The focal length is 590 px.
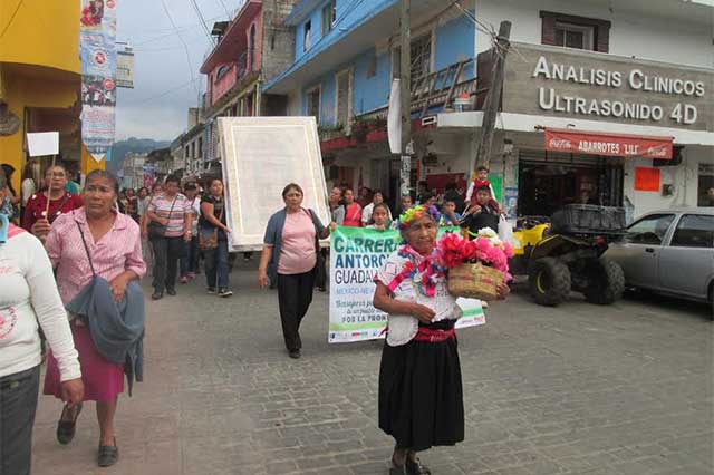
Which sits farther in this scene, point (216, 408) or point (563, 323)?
point (563, 323)

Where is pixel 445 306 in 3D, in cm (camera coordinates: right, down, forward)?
(51, 40, 340)

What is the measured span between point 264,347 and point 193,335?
1.03m

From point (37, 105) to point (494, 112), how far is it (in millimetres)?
9677

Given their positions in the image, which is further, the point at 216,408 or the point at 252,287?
the point at 252,287

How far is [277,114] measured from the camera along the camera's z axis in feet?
89.1

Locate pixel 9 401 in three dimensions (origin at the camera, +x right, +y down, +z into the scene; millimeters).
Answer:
(-1396, 661, 2369)

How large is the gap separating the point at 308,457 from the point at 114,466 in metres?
1.17

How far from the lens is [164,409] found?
454cm

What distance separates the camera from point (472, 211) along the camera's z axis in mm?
9109

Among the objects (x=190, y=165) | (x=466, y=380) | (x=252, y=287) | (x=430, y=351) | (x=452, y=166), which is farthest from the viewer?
(x=190, y=165)

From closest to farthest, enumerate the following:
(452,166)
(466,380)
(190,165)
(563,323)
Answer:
(466,380) < (563,323) < (452,166) < (190,165)

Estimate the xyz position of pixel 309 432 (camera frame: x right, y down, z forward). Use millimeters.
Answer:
(-334, 1370, 4152)

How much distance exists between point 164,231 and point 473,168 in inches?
273

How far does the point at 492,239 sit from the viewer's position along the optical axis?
3473mm

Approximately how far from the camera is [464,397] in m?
4.93

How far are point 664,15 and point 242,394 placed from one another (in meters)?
15.0

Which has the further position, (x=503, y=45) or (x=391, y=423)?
(x=503, y=45)

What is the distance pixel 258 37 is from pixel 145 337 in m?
22.0

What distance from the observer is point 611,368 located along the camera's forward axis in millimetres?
5922

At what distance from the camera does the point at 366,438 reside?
13.3 ft

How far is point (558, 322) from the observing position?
8.03 metres

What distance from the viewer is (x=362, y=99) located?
18.7 meters
